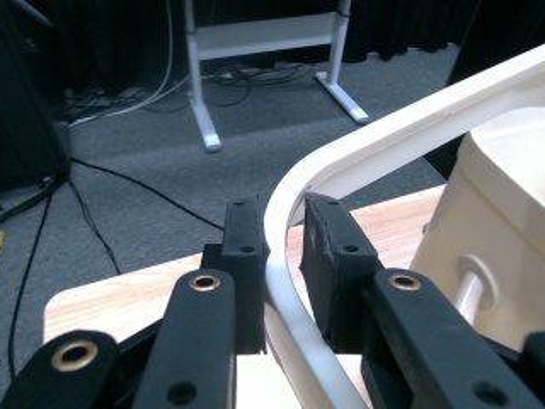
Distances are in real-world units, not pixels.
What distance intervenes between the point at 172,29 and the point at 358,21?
105.7 cm

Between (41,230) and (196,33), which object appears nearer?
(41,230)

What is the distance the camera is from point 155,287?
0.47 meters

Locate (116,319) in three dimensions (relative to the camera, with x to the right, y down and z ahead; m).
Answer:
(-0.192, 0.142, 0.440)

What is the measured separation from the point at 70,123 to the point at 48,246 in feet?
2.47

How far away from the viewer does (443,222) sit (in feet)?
0.88

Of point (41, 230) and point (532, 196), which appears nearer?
point (532, 196)

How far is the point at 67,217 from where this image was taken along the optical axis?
1.33 m

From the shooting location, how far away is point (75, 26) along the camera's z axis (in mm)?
1644

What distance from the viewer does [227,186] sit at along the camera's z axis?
4.891ft

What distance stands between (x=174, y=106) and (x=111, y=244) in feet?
2.92

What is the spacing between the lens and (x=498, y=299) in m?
0.24

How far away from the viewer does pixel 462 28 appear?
7.970 ft

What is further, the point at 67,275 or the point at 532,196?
the point at 67,275

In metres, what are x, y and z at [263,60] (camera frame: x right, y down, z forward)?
(-0.059, -0.836, 2.145)

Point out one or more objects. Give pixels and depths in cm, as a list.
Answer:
- bin (532, 230): 19.9 cm

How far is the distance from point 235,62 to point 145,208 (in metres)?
1.14

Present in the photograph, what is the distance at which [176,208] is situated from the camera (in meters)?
1.39
